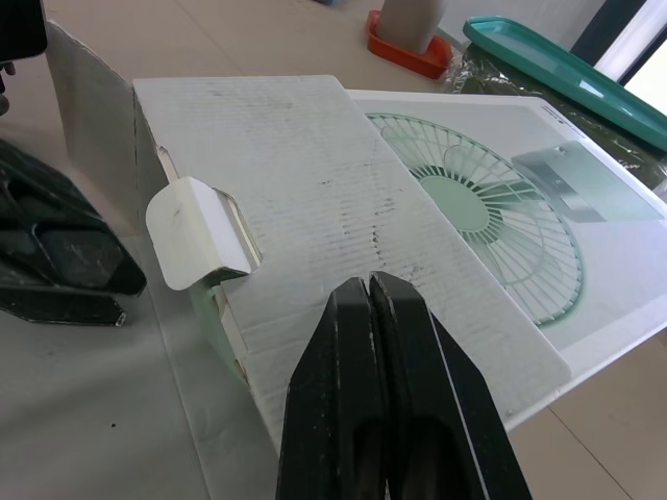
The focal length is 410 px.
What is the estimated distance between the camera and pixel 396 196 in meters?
0.139

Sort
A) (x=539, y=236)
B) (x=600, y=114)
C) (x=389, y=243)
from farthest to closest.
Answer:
(x=600, y=114)
(x=539, y=236)
(x=389, y=243)

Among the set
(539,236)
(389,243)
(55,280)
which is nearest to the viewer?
(55,280)

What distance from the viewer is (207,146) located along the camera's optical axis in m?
0.130

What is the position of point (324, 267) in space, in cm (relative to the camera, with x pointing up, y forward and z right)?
(-0.4, 11.3, -0.2)

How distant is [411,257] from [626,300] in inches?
3.47

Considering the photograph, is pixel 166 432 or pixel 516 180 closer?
pixel 166 432

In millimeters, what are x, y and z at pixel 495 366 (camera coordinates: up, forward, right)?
(-30, 106, 43)

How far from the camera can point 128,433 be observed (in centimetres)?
13.7

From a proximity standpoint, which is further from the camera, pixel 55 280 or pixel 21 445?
pixel 21 445

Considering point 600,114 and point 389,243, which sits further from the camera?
point 600,114

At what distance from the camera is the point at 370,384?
62 mm

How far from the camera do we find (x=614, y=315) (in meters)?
0.138

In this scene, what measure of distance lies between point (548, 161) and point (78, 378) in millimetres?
223

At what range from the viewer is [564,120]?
23.7 centimetres

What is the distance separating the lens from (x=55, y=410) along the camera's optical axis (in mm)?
134

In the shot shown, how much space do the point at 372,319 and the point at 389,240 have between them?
0.051 metres

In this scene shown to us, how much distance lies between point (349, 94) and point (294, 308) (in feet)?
0.404

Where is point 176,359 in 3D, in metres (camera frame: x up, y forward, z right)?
(-0.041, 0.157, -0.060)

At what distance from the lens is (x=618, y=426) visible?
0.201 metres

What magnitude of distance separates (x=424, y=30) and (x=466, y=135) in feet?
1.005

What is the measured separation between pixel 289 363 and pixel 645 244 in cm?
17.1

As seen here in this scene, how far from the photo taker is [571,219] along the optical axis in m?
0.169
